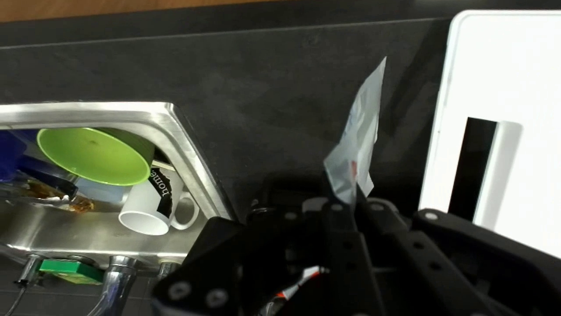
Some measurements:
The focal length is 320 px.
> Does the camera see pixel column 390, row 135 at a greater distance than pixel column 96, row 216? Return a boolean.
False
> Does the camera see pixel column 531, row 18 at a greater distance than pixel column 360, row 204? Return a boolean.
True
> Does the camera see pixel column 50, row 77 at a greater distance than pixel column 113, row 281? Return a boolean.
False
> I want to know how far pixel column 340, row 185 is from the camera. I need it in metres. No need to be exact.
0.14 metres
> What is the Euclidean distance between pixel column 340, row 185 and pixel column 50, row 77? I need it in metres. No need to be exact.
0.26 metres
